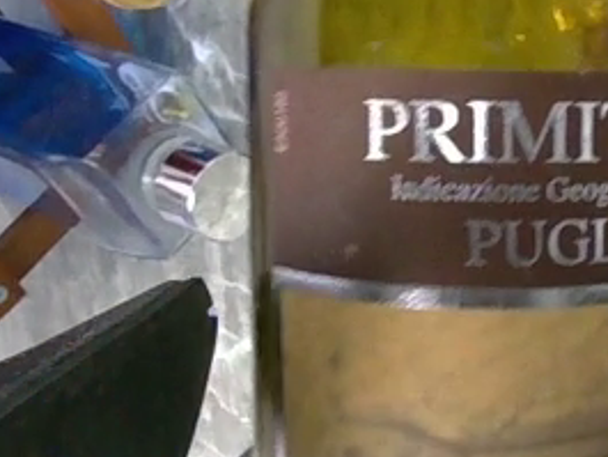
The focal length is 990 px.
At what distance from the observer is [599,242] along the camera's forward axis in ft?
0.39

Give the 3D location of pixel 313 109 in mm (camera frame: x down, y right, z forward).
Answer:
(-15, 2, 127)

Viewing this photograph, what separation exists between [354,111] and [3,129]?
0.32m

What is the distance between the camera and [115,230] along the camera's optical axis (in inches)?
16.14

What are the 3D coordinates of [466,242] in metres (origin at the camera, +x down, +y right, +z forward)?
(0.002, 0.020, 0.119)

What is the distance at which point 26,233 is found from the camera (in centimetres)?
48.2

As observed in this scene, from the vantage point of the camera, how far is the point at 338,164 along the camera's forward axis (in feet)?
0.41

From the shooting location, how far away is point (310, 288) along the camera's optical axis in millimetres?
130

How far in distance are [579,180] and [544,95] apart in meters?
0.01

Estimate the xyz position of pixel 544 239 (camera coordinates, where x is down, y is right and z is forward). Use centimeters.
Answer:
(0.1, 2.9, 11.7)

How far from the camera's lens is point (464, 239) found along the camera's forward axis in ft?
0.39

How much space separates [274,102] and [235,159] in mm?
242

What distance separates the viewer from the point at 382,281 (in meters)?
0.12

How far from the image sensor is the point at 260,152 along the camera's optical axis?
13.9 cm

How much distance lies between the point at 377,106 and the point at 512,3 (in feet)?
0.07

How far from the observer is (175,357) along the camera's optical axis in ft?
0.47
